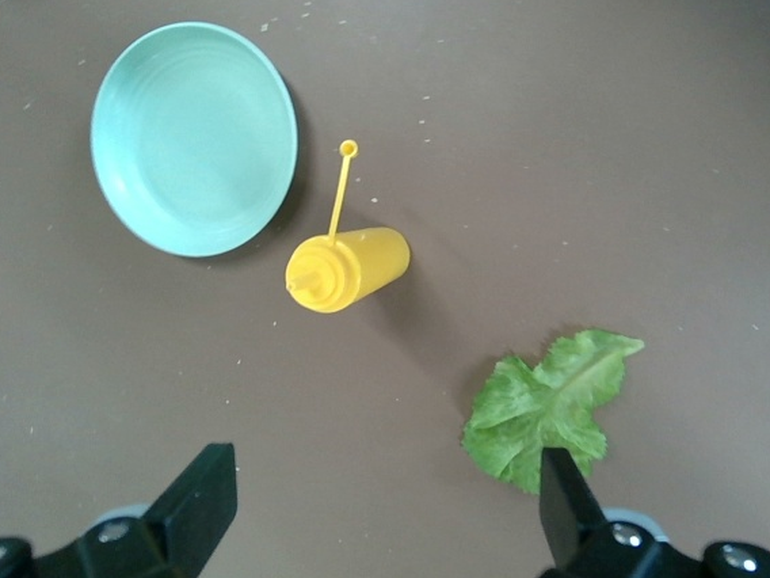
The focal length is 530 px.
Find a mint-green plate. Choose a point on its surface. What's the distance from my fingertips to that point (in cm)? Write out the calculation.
Where the fingertips would meet: at (393, 459), depth ≈ 16.4 cm
Mint-green plate: at (195, 139), depth ≈ 47.2 cm
Forward = object depth - fingertip depth = 47.2 - 16.4 = 30.8 cm
Right of the fingertips ≈ -19.9 cm
Down from the fingertips ≈ -17.7 cm
Total distance = √(forward² + right² + down²) = √(30.8² + (-19.9)² + (-17.7)²) = 40.7 cm
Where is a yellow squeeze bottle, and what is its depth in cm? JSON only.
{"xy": [346, 269], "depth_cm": 31.4}
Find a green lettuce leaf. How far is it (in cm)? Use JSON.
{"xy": [549, 403], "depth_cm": 43.3}
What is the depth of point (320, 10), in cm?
44.4
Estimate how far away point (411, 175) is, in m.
0.45
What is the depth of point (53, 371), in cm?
53.8
